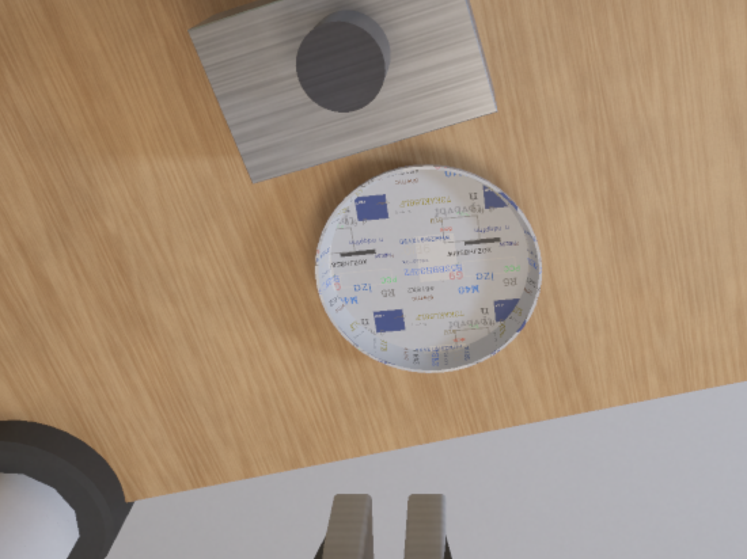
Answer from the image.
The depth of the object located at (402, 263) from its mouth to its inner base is 0.4 in.
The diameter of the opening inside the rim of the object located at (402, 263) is 3.6 in.
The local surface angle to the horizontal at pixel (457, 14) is 0°.
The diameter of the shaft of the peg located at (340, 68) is 1.1 in.
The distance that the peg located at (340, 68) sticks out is 0.9 in.
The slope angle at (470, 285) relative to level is 0°.
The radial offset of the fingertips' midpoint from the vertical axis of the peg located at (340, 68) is 2.4 in.
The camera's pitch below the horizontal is 64°.
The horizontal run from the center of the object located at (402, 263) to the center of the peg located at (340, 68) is 3.8 in.
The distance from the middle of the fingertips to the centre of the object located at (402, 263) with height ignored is 1.5 in.
